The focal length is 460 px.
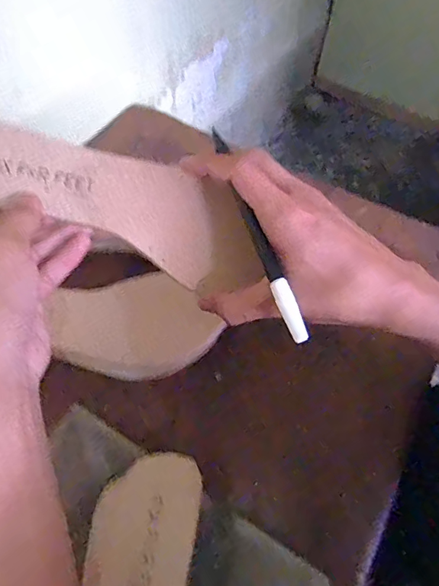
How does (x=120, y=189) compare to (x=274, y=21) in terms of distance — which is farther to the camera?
(x=274, y=21)

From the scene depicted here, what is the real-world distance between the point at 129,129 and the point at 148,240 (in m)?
0.32

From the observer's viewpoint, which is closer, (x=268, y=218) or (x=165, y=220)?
(x=268, y=218)

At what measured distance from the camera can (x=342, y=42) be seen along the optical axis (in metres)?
1.08

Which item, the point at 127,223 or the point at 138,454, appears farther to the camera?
the point at 138,454

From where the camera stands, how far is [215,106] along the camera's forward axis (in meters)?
0.79

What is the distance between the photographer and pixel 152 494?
0.32 metres

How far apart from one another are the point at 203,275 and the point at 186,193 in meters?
0.06

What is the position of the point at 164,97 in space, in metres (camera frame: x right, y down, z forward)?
(-0.082, -0.292, 0.664)

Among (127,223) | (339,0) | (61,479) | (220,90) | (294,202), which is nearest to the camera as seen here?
(294,202)

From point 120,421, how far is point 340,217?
0.23 meters

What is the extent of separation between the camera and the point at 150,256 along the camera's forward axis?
1.011ft

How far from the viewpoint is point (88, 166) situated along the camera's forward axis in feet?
1.00

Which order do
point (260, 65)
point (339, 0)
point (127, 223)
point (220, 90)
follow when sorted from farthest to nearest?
point (339, 0)
point (260, 65)
point (220, 90)
point (127, 223)

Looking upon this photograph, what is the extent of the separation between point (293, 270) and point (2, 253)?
0.528 ft

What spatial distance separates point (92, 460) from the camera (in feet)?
1.17

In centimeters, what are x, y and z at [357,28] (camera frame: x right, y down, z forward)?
(33.0, -63.2, 102.9)

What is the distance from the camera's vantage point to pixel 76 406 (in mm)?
380

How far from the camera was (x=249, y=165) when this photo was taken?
0.27m

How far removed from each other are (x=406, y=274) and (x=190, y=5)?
559 mm

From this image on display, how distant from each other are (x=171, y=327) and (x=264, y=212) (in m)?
0.16

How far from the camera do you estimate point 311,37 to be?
3.412 ft

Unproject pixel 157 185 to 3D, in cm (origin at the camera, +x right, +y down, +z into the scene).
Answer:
(-4.2, -7.4, 31.0)
